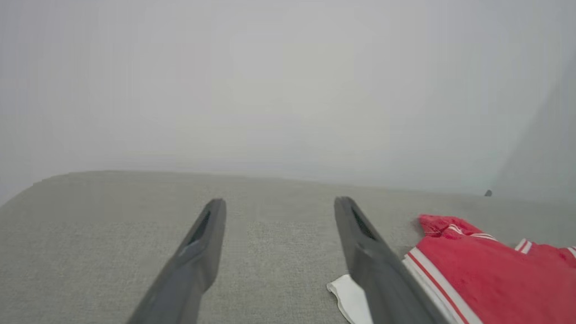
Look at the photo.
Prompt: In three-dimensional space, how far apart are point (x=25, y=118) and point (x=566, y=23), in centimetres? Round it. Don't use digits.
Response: one hundred eight centimetres

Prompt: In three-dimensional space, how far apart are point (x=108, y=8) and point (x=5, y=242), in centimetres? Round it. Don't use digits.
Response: thirty-four centimetres

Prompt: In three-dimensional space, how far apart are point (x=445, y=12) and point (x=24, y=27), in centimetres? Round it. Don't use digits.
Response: seventy centimetres

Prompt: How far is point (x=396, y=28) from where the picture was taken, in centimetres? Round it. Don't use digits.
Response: fifty centimetres

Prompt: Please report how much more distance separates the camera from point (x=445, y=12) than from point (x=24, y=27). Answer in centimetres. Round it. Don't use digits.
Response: eleven centimetres

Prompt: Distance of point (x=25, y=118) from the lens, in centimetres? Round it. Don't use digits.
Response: forty-six centimetres

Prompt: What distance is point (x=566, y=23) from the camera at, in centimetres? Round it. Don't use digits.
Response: fifty-seven centimetres

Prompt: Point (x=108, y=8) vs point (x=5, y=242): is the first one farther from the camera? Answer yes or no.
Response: yes

